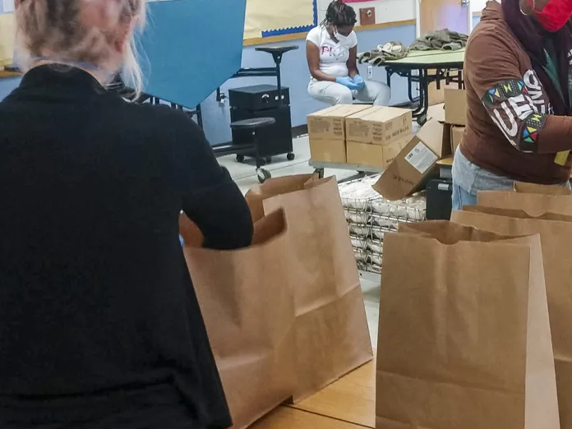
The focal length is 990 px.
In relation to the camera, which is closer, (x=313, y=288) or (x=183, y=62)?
(x=313, y=288)

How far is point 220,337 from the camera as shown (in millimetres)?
1572

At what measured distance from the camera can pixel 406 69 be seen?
24.7 feet

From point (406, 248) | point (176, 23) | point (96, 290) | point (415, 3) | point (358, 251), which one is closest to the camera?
point (96, 290)

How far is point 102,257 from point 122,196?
0.07 meters

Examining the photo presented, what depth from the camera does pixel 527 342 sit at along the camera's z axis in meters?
1.29

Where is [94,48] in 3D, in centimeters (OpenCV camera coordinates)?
(-22, -19, 121)

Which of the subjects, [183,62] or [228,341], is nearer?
[228,341]

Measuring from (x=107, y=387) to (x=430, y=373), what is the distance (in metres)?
0.46

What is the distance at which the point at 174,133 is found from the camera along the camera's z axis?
120 cm

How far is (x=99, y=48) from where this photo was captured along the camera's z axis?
1.22 meters

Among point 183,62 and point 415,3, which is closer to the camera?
point 183,62

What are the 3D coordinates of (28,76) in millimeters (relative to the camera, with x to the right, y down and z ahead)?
(-294, -159, 1204)

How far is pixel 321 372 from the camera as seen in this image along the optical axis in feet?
5.92

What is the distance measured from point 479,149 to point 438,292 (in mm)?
1284

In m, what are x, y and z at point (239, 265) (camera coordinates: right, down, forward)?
(-0.07, 0.08, 1.54)

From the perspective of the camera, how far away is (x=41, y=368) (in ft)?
3.89

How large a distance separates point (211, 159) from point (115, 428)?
1.12ft

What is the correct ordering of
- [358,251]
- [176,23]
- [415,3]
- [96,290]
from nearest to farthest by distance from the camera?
[96,290] < [358,251] < [176,23] < [415,3]

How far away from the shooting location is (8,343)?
1.20m

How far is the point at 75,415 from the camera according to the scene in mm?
1195

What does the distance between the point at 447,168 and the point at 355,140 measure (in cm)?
120

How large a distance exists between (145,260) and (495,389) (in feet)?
1.66
